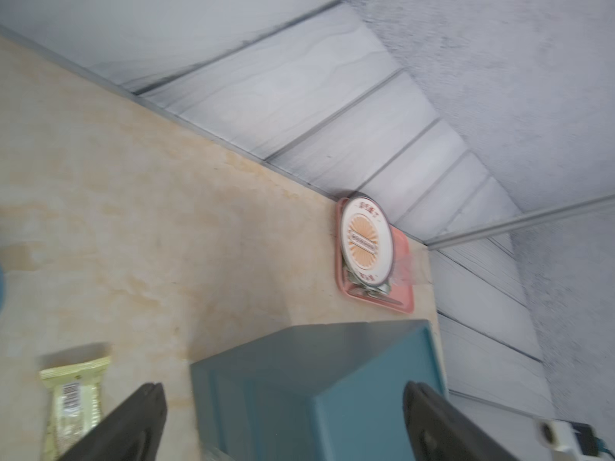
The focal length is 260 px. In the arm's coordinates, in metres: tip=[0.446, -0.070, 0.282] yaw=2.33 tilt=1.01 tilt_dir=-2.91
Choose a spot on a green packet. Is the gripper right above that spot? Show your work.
Green packet: at (72, 381)
Where the gripper would land: (128, 358)
Offset right in the picture: about -0.048 m
Offset up in the picture: about -0.018 m
Picture right, in the arm's axes = (cos(yaw), sin(yaw)) = (cos(2.33), sin(2.33)) = (-0.688, 0.725)
Picture up, in the arm's axes = (-sin(yaw), cos(yaw)) = (-0.725, -0.688)
Move = offset right * picture right + offset up * picture up = -0.048 * (-0.688, 0.725) + (-0.018) * (-0.725, -0.688) = (0.046, -0.022) m
Goal = tip + move = (0.446, -0.070) + (0.046, -0.022) = (0.492, -0.092) m
Distance to move = sqrt(0.046^2 + (-0.022)^2) = 0.051 m
Lined up (within 0.02 m)? 0.051 >= 0.02, so no
